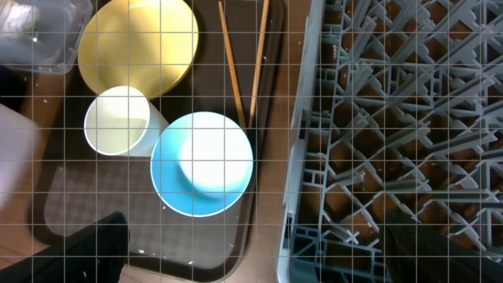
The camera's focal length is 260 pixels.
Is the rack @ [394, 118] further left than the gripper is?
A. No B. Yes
A. No
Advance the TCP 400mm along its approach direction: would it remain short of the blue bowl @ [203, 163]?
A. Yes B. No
B. No
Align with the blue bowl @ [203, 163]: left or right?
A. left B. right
A. left
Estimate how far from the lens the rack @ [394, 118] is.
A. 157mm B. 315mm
B. 315mm
